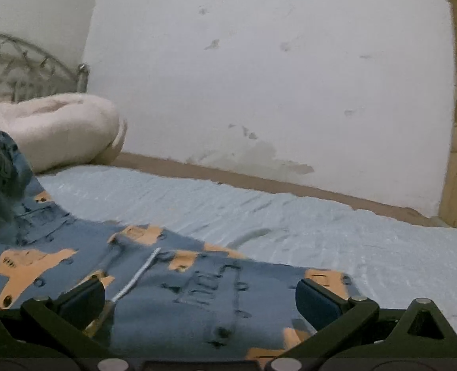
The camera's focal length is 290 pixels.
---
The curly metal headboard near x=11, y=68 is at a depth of 49.4 inches.
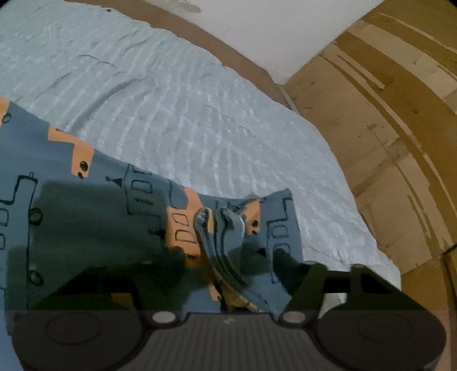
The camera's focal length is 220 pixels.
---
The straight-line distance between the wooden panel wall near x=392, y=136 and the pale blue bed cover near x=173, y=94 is 32.6 inches.
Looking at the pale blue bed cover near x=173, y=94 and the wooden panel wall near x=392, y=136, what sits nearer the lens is the pale blue bed cover.
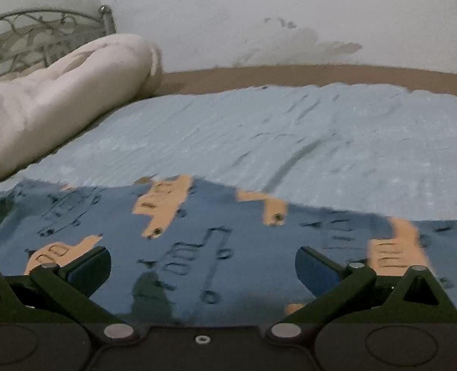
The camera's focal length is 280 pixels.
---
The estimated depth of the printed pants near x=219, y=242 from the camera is 8.0 inches.
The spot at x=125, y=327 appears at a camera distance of 2.2 inches.
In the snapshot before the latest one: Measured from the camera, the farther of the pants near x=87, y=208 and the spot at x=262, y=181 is the spot at x=262, y=181.
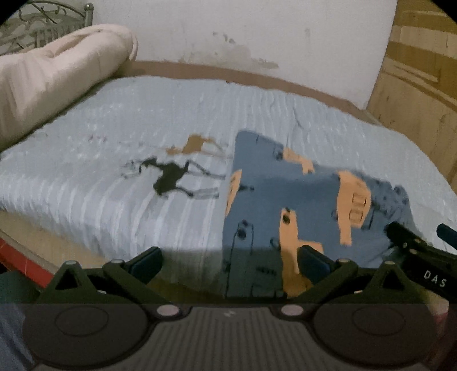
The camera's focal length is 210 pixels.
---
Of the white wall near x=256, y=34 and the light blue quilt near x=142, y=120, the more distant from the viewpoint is the white wall.
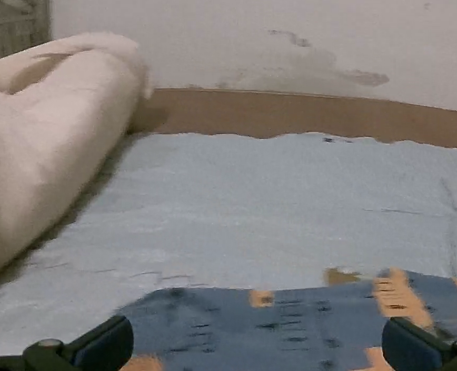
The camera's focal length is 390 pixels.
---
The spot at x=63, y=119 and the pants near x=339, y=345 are 19.1 inches apart.
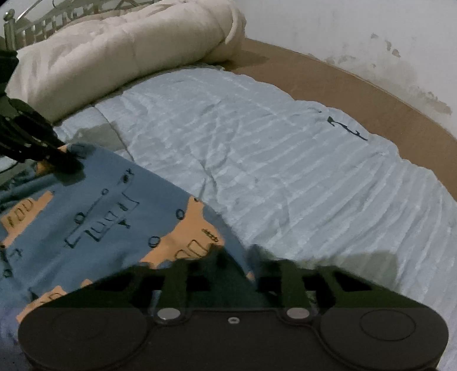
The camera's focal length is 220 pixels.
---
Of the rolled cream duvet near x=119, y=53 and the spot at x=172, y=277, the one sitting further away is the rolled cream duvet near x=119, y=53.
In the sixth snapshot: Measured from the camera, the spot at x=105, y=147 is 10.5 inches away.
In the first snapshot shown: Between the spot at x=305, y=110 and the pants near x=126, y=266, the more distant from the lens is the spot at x=305, y=110.
